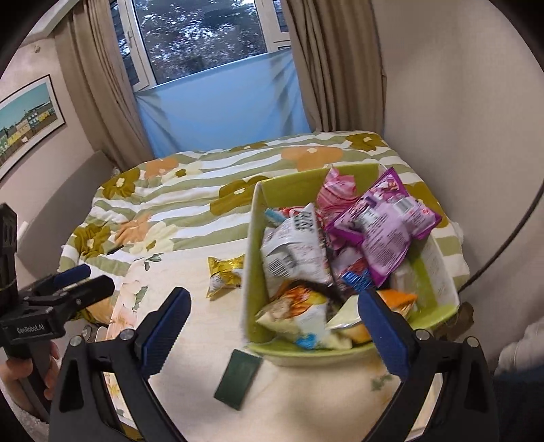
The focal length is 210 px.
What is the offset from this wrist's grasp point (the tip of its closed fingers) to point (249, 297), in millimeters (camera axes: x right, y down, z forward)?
(-26, 37, 94)

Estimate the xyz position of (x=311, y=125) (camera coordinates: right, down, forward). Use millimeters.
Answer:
(256, -678, 1194)

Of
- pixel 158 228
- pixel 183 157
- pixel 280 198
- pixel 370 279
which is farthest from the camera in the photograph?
pixel 183 157

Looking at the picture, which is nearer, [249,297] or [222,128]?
[249,297]

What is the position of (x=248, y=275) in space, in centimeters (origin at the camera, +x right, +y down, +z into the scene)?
(-2.7, 5.1, 23.8)

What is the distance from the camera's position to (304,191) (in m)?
0.371

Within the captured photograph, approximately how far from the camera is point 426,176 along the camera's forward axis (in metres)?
0.781

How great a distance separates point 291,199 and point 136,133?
4.404 ft

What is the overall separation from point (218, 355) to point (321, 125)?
1.281m

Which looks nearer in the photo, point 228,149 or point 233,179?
point 233,179

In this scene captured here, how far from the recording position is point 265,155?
3.176ft

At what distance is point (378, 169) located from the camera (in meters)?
0.336

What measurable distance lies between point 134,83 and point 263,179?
1.217m

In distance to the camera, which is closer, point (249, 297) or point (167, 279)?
point (249, 297)

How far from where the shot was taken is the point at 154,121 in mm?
1164

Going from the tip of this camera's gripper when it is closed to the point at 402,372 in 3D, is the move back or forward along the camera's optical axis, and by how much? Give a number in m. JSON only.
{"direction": "back", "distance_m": 0.074}

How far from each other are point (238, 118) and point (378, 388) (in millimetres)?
1463

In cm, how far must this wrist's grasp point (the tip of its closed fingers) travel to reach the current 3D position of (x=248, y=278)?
11.1

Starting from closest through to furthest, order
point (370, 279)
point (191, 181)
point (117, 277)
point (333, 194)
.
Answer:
point (370, 279), point (333, 194), point (117, 277), point (191, 181)

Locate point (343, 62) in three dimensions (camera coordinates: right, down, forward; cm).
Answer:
(39.5, -93.6, 81.4)

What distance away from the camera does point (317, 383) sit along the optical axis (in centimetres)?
22.7

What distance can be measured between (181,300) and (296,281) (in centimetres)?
17.4

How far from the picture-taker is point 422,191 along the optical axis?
633 millimetres

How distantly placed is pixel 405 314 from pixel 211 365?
282 mm

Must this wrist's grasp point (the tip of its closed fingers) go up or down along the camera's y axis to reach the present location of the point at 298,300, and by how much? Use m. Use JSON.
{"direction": "down", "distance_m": 0.047}

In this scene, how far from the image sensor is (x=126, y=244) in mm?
780

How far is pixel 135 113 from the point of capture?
1014mm
